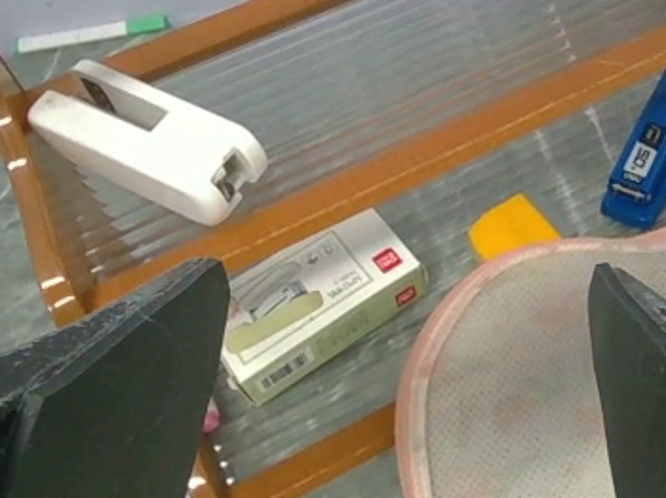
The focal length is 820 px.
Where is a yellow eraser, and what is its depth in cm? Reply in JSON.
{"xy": [510, 227], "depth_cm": 46.6}
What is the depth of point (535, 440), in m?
0.420
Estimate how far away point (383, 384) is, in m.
0.449
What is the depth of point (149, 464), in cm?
11.3
